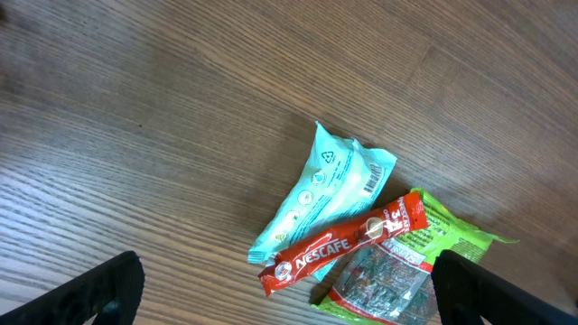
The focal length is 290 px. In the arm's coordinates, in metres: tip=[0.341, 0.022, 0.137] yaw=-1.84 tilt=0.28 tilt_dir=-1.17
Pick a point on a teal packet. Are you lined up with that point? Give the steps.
Teal packet: at (334, 193)
Spot straight below the gripper: (247, 153)
Error right in the picture ≈ 0.063 m
Error up in the picture ≈ -0.027 m
Picture right, in the arm's axes = (cos(yaw), sin(yaw)) = (cos(-1.84), sin(-1.84)) = (-0.266, -0.964)
Picture up, in the arm's axes = (-sin(yaw), cos(yaw)) = (0.964, -0.266)
Move = error right × picture right + error up × picture up = 0.063 × (-0.266, -0.964) + (-0.027) × (0.964, -0.266) = (-0.043, -0.054) m
Goal = tip + move = (0.341, 0.022) + (-0.043, -0.054) = (0.298, -0.032) m
Length of the move = √((-0.043)² + (-0.054)²) = 0.069 m
Lined up (within 0.02 m)? 0.069 ≥ 0.02, so no
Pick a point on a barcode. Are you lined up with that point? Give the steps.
Barcode: at (376, 170)
Spot straight below the gripper: (247, 153)
Error right in the picture ≈ 0.102 m
Error up in the picture ≈ -0.012 m
Picture right, in the arm's axes = (cos(yaw), sin(yaw)) = (cos(-1.84), sin(-1.84)) = (-0.266, -0.964)
Picture up, in the arm's axes = (-sin(yaw), cos(yaw)) = (0.964, -0.266)
Move = error right × picture right + error up × picture up = 0.102 × (-0.266, -0.964) + (-0.012) × (0.964, -0.266) = (-0.039, -0.095) m
Goal = tip + move = (0.341, 0.022) + (-0.039, -0.095) = (0.302, -0.073) m
Length of the move = √((-0.039)² + (-0.095)²) = 0.103 m
Lined up (within 0.02 m)? 0.103 ≥ 0.02, so no
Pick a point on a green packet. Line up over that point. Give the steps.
Green packet: at (382, 292)
Spot straight below the gripper: (247, 153)
Error right in the picture ≈ 0.126 m
Error up in the picture ≈ -0.142 m
Picture right, in the arm's axes = (cos(yaw), sin(yaw)) = (cos(-1.84), sin(-1.84)) = (-0.266, -0.964)
Picture up, in the arm's axes = (-sin(yaw), cos(yaw)) = (0.964, -0.266)
Move = error right × picture right + error up × picture up = 0.126 × (-0.266, -0.964) + (-0.142) × (0.964, -0.266) = (-0.170, -0.084) m
Goal = tip + move = (0.341, 0.022) + (-0.170, -0.084) = (0.171, -0.062) m
Length of the move = √((-0.170)² + (-0.084)²) = 0.190 m
Lined up before the move (within 0.02 m)? 0.190 ≥ 0.02, so no
